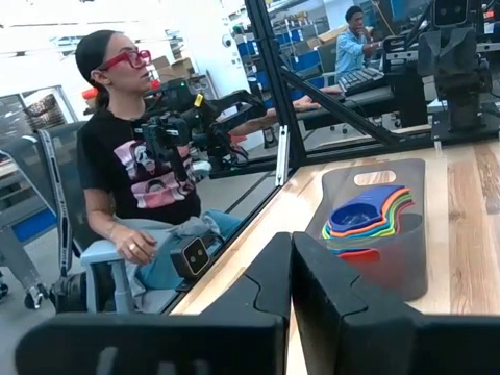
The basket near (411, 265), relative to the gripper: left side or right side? right
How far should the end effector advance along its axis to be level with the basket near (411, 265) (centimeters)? about 17.5 centimeters
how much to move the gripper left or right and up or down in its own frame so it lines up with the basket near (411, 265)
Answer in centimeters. 13.2 centimeters to the right, 12.4 centimeters down
